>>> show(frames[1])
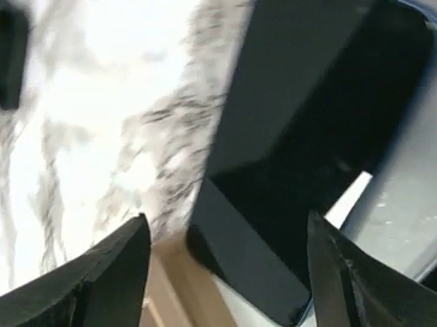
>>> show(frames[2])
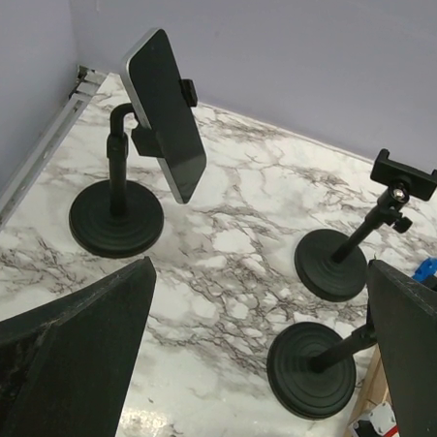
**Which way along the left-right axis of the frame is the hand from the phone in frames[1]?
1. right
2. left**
2

